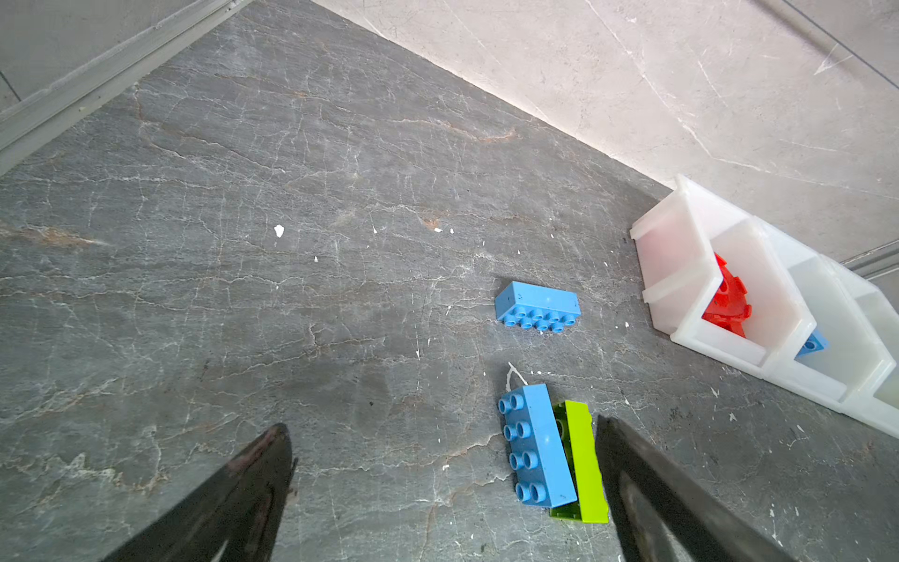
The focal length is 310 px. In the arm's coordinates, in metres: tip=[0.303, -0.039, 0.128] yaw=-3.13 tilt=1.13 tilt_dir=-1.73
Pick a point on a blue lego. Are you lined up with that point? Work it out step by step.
Blue lego: at (544, 488)
Going straight down, the gripper lands at: (376, 480)
Offset right in the image ≈ 0.095 m
Offset up in the image ≈ -0.004 m
Image right, in the arm's axes = (cos(yaw), sin(yaw)) = (cos(-3.13), sin(-3.13)) = (-1.000, -0.012)
Image up, in the arm's axes = (-sin(yaw), cos(yaw)) = (0.012, -1.000)
Move = offset right × image right + offset up × image up = 0.095 × (-1.000, -0.012) + (-0.004) × (0.012, -1.000) = (-0.095, 0.003) m
Goal = tip + move = (0.303, -0.039) + (-0.095, 0.003) = (0.208, -0.036) m
Distance to move = √((-0.095)² + 0.003²) = 0.095 m
Lined up (within 0.02 m)? 0.095 ≥ 0.02, so no
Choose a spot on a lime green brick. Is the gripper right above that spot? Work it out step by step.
Lime green brick: at (588, 510)
Going straight down, the gripper lands at: (376, 480)
Offset right in the image ≈ 0.122 m
Offset up in the image ≈ -0.013 m
Image right, in the arm's axes = (cos(yaw), sin(yaw)) = (cos(-3.13), sin(-3.13)) = (-1.000, -0.012)
Image up, in the arm's axes = (-sin(yaw), cos(yaw)) = (0.012, -1.000)
Move = offset right × image right + offset up × image up = 0.122 × (-1.000, -0.012) + (-0.013) × (0.012, -1.000) = (-0.122, 0.012) m
Goal = tip + move = (0.303, -0.039) + (-0.122, 0.012) = (0.181, -0.027) m
Distance to move = √((-0.122)² + 0.012²) = 0.123 m
Lined up (within 0.02 m)? 0.123 ≥ 0.02, so no
